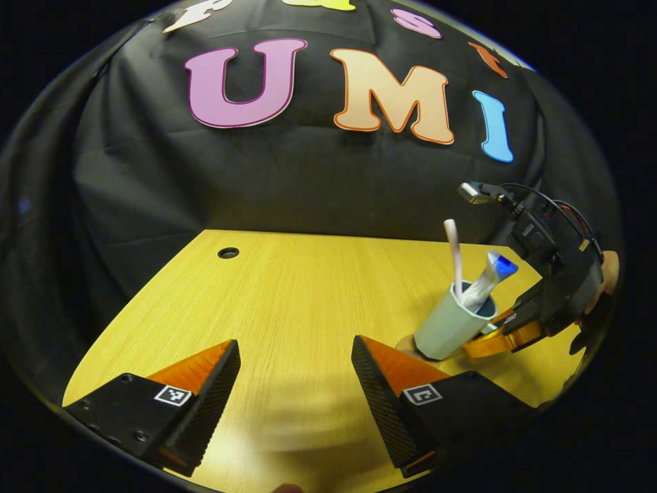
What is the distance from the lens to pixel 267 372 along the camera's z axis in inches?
9.65

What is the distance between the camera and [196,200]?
0.546 metres

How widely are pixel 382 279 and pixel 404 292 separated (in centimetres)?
6.3

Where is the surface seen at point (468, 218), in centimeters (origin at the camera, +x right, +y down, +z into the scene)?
(51.4, -11.6, 67.5)

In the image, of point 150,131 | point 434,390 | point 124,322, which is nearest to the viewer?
point 434,390

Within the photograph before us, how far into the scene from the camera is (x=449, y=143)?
0.520 meters

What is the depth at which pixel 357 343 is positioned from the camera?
140 mm

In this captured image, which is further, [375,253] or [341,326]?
[375,253]

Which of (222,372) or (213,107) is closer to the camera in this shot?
(222,372)

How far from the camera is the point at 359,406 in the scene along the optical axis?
8.24 inches

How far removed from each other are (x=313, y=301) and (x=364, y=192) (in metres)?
0.373

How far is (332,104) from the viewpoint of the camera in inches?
17.36

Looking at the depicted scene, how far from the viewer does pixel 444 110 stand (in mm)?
459

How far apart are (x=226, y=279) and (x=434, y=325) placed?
1.342 ft

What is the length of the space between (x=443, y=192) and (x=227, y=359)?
0.716 metres

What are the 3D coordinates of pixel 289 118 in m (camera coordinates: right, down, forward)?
(-0.084, -0.361, 0.453)

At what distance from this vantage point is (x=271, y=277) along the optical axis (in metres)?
0.456
